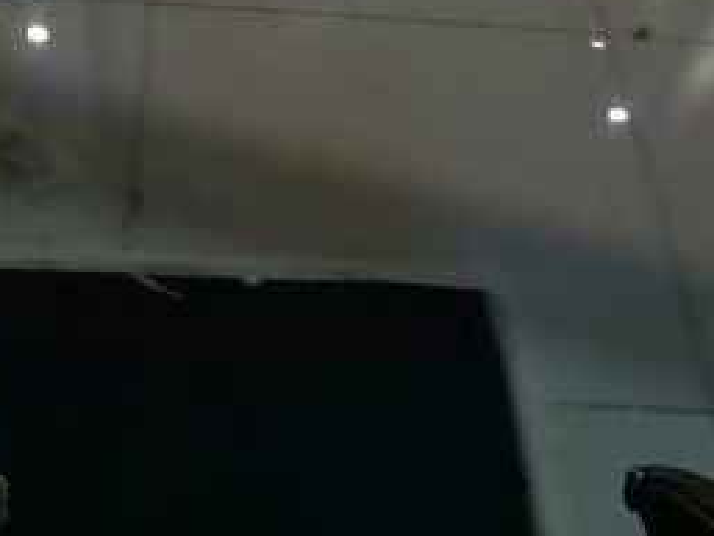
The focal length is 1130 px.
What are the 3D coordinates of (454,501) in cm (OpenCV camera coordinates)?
(7.6, 18.5, 89.8)

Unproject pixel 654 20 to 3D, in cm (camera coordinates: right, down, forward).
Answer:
(33.0, -27.5, 133.2)

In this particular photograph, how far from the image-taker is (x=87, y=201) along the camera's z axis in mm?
1039

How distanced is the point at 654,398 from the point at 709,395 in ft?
0.166

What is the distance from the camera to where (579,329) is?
1028 mm

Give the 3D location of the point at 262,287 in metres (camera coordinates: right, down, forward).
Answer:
(-0.085, 0.018, 1.003)

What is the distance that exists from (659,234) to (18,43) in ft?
2.209

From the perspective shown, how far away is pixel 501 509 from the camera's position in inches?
35.44

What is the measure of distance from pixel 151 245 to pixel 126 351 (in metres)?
0.120

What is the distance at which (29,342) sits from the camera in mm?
925

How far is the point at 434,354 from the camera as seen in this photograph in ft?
3.231

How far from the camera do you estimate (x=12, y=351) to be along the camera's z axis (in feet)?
3.010

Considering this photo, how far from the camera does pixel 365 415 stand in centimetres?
93.4

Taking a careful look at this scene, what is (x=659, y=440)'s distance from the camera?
96.6 cm

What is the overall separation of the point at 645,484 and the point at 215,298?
34.97 inches

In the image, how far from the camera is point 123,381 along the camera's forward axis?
0.915 metres
